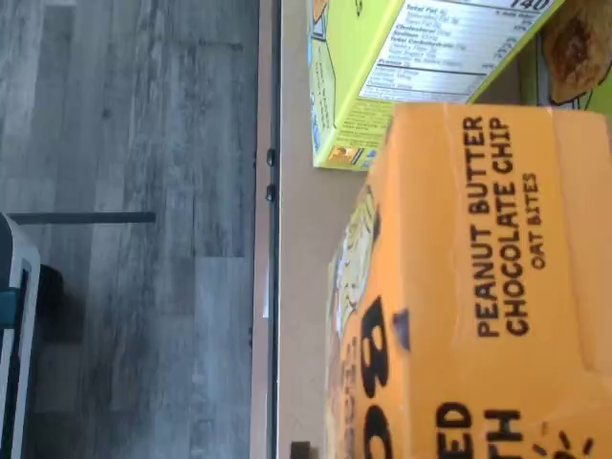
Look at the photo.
From the camera, how far is the green box at (382, 76)? Use inches.
Answer:
7.9 in
Is the top shelf at (295, 287) nearer the camera than the point at (114, 159), or is it the reverse?
Answer:
The top shelf at (295, 287)
How far from the camera would you say the point at (53, 218) is? Use inches.
Answer:
39.0 in
Find the depth of the point at (298, 261). Use inches.
Answer:
10.6 in
How far off is the point at (33, 136) from whoever took this picture? Use inches.
Answer:
40.6 in
Please report the distance between the lens and the point at (125, 199). Use inches.
Answer:
39.9 in
How far is the point at (112, 245) from me, looking through this camera? Use inches.
Answer:
38.8 in
